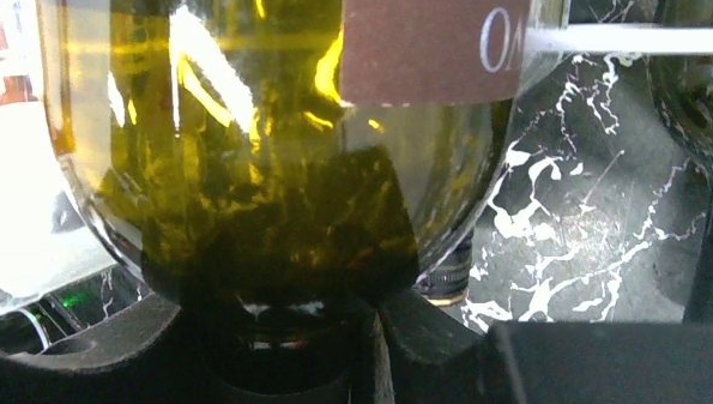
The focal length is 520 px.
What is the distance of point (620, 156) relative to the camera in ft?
0.678

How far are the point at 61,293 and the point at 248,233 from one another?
1.580 feet

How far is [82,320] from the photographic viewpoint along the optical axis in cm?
46.1

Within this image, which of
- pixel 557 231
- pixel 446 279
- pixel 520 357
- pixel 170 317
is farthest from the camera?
pixel 557 231

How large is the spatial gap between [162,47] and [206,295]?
0.121ft

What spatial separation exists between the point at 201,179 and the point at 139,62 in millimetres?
16

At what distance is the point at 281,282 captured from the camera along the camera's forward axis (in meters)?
0.074

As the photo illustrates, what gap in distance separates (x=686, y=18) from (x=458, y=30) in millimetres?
107

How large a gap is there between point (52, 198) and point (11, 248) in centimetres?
1.8

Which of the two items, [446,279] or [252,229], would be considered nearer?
[252,229]

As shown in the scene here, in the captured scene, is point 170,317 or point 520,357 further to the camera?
point 170,317

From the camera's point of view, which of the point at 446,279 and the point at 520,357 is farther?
the point at 446,279

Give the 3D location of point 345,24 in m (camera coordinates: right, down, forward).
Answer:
(-0.001, -0.021, 0.060)

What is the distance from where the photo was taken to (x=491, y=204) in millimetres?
237

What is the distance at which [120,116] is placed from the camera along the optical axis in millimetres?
67

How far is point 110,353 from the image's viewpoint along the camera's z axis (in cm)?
6.6

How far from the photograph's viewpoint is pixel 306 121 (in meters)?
0.064

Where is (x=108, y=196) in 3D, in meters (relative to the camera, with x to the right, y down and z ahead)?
(-0.036, -0.001, 0.073)

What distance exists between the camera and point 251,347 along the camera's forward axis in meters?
0.089

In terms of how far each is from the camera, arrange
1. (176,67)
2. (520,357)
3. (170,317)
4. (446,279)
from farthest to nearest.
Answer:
(446,279) > (170,317) > (176,67) > (520,357)

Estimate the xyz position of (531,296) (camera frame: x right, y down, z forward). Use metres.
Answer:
(0.078, 0.042, 0.240)

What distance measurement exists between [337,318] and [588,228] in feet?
0.546

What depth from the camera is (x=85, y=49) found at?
65 mm
